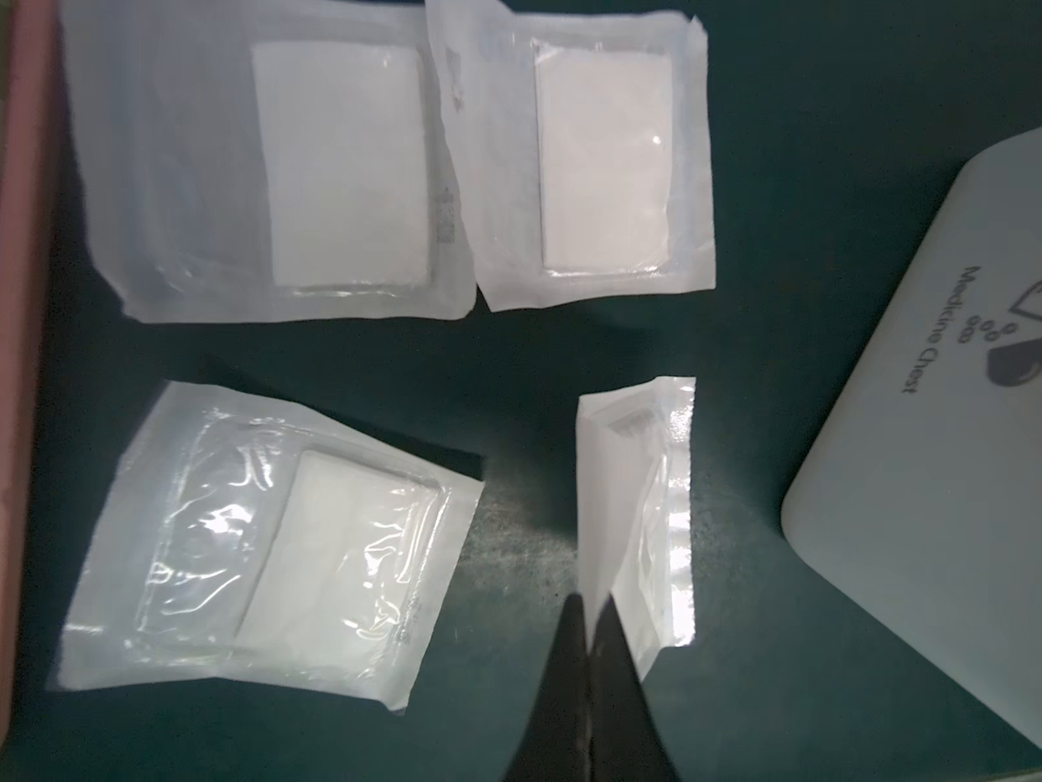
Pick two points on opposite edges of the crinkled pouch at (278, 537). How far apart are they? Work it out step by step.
Actual size ≈ 9.5 cm
Edges: (228, 679), (322, 415)
Apparent size = √((322 - 228)² + (679 - 415)²) = 280 px
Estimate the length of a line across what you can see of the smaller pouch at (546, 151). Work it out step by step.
Actual size ≈ 10.0 cm
Edges: (451, 155), (709, 146)
Apparent size = √((709 - 451)² + (155 - 146)²) = 258 px
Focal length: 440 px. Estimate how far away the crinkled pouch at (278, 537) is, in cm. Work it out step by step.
Distance from the camera = focal length × actual size / apparent size = 440 × 9.5 / 280 = 14.9 cm
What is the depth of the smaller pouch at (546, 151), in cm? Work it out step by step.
Distance from the camera = focal length × actual size / apparent size = 440 × 10.0 / 258 = 17.1 cm
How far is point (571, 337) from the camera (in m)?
0.175
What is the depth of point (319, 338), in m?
0.154
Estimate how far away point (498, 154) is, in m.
0.156
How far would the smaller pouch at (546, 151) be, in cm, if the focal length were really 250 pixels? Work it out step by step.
Distance from the camera = focal length × actual size / apparent size = 250 × 10.0 / 258 = 9.7 cm
